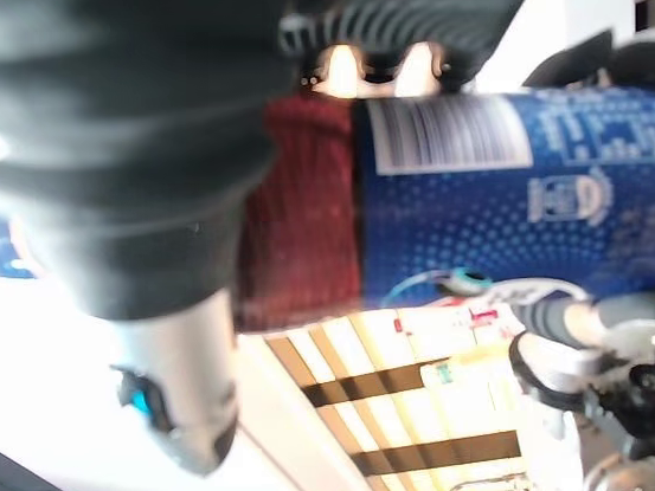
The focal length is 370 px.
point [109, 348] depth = 69 millimetres
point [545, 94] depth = 97 millimetres
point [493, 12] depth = 72 millimetres
